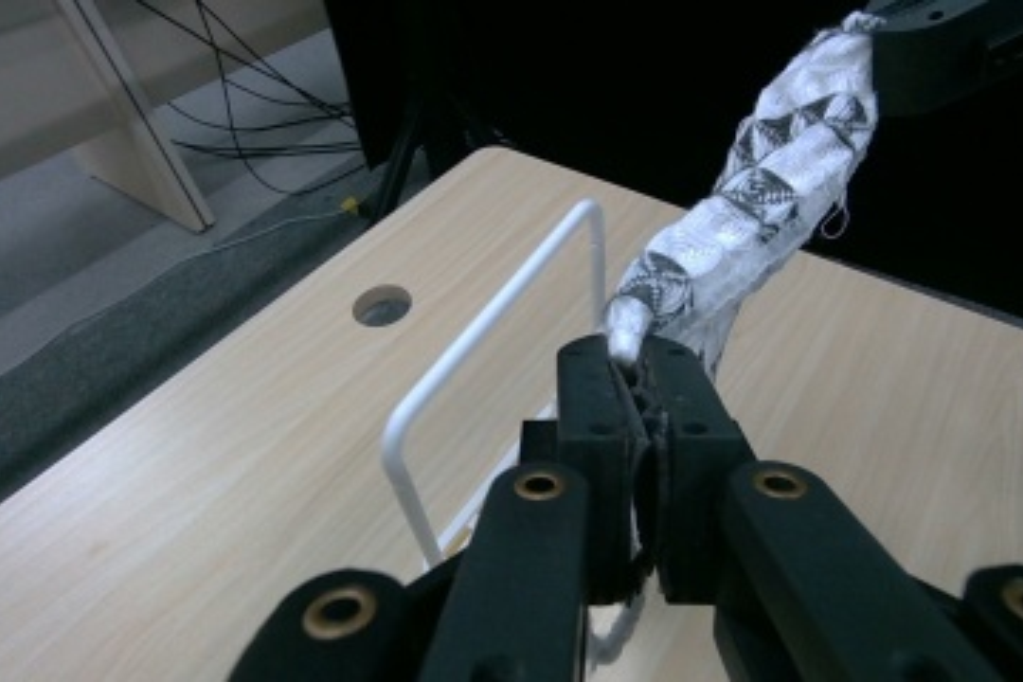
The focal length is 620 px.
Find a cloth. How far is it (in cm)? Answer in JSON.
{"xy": [743, 214], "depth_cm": 13.1}
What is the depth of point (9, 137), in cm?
121.7
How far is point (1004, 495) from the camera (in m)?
0.388
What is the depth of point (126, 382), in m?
1.268
